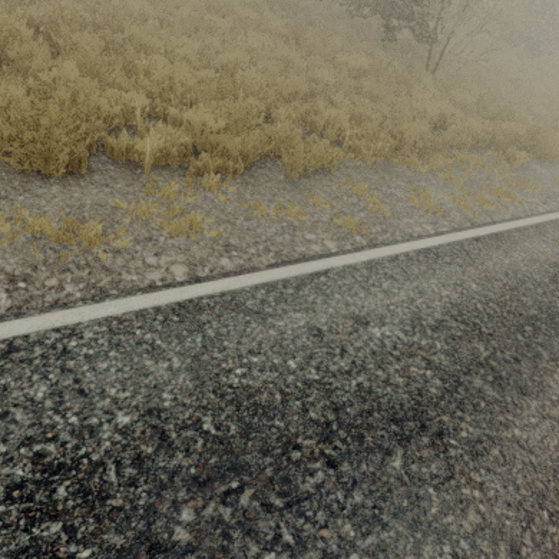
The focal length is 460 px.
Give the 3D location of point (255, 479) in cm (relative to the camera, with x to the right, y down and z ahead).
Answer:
(-14, 127, 305)

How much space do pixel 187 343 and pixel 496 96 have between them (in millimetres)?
15700

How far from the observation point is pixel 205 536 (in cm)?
272

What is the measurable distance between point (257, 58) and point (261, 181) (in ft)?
16.8

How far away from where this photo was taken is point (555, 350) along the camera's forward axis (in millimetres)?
5023

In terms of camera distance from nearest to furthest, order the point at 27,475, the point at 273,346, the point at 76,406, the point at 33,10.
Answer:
1. the point at 27,475
2. the point at 76,406
3. the point at 273,346
4. the point at 33,10

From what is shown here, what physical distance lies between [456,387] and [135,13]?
367 inches

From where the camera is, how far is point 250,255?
5.03 metres

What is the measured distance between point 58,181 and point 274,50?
761 cm

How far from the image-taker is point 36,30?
26.1ft

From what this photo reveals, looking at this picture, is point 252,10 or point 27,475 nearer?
point 27,475

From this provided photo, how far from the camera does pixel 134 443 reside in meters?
3.02

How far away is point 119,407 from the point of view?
3.18m

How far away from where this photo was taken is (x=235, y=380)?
358 cm

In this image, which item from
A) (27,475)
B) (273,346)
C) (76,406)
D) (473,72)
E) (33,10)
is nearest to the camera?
(27,475)

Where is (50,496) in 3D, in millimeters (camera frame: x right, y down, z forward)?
(-1242, 1178, 2683)

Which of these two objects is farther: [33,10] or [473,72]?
[473,72]

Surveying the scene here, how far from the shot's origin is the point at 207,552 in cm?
267

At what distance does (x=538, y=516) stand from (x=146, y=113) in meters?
6.94

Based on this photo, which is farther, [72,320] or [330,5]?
[330,5]

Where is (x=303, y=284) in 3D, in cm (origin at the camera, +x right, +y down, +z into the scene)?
(26, 4, 472)

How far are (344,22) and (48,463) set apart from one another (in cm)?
1781

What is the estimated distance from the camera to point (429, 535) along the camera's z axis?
10.1 ft
